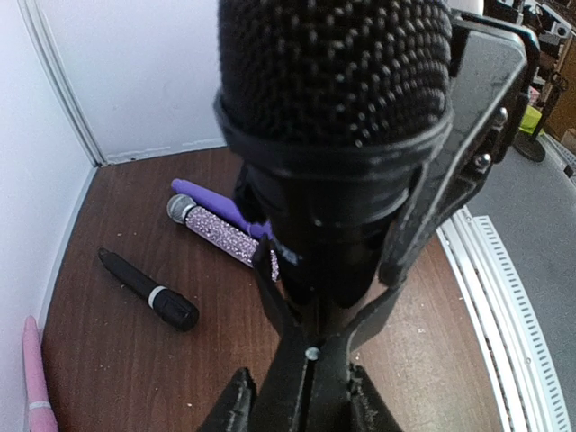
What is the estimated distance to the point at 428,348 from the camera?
37.0 cm

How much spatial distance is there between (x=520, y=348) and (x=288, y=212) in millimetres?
483

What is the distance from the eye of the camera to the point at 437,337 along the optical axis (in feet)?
1.244

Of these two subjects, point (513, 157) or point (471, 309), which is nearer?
point (471, 309)

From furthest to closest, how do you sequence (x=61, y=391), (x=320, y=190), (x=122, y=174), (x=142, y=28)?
(x=122, y=174) > (x=142, y=28) > (x=61, y=391) > (x=320, y=190)

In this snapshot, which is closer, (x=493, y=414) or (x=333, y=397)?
(x=333, y=397)

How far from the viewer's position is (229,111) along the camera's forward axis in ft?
0.209

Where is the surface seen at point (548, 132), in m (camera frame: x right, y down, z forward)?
(0.795, -0.290, 0.695)

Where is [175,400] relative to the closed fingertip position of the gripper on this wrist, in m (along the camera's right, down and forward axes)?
(-0.160, 0.178, 0.241)

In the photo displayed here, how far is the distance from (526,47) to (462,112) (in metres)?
0.052

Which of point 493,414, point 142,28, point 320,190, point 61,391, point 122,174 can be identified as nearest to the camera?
point 320,190

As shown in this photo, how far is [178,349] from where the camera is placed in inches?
14.87

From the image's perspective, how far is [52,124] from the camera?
1.585ft

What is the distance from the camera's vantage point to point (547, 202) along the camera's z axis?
52.7 centimetres

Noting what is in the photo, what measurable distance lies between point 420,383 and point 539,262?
13.22 inches

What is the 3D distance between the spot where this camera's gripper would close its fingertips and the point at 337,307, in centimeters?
2.9

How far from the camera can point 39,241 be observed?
43.6 centimetres

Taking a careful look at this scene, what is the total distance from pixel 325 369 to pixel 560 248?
2.109ft

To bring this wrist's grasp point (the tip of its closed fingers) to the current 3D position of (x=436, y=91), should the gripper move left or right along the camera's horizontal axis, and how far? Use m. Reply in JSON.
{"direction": "right", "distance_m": 0.029}

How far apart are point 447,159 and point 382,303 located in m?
0.060

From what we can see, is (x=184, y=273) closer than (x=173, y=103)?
Yes

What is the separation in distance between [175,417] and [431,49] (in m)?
0.435

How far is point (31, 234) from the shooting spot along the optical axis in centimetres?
41.7

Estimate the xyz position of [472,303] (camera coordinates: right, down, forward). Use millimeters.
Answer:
(275, 122, 406)

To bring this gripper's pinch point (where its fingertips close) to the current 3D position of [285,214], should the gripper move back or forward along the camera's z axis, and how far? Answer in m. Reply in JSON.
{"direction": "back", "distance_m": 0.020}

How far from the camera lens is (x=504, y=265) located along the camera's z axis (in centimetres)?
44.0

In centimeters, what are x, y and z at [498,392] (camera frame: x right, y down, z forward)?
(28.5, 23.7, 31.7)
